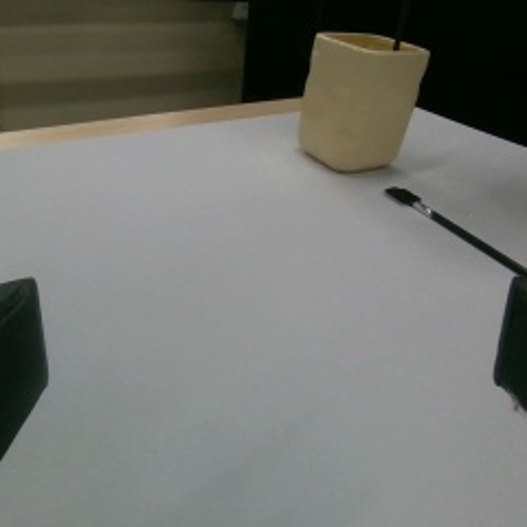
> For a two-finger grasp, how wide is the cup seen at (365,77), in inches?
3.8
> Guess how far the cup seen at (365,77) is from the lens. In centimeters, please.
40.0
